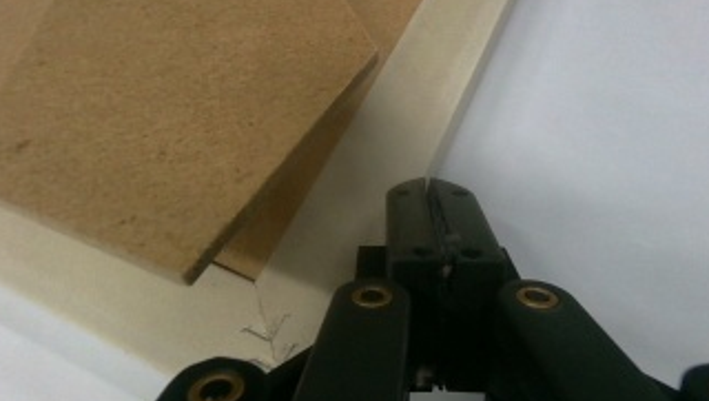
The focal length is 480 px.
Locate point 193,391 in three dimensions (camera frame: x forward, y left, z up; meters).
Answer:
(0.058, 0.019, -0.023)

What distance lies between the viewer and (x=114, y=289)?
0.11 m

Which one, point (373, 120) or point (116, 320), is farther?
point (373, 120)

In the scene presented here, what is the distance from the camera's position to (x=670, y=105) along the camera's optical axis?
0.456 feet

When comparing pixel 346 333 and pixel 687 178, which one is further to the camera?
pixel 687 178

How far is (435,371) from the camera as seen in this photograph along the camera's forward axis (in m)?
0.08

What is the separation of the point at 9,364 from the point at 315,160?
0.293 feet

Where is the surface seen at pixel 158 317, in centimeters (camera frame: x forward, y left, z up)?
(10.4, 4.2, -2.5)

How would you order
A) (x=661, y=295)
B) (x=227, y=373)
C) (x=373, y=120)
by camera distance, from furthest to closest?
1. (x=373, y=120)
2. (x=661, y=295)
3. (x=227, y=373)

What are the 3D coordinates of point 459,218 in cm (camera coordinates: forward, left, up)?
(8.8, -2.0, -0.3)

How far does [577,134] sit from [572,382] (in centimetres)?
10.0

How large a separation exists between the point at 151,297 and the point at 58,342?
0.02 meters

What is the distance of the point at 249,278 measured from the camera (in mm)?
110

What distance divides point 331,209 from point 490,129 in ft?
0.17

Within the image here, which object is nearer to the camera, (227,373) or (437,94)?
(227,373)

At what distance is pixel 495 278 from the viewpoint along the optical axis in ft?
0.25

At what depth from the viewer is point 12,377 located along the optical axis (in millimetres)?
118

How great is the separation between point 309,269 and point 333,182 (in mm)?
26

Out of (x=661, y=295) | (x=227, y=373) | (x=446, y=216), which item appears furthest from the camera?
(x=661, y=295)

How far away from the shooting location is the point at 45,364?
103 millimetres

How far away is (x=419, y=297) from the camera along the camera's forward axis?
0.08 m

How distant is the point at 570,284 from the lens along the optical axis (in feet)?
0.38
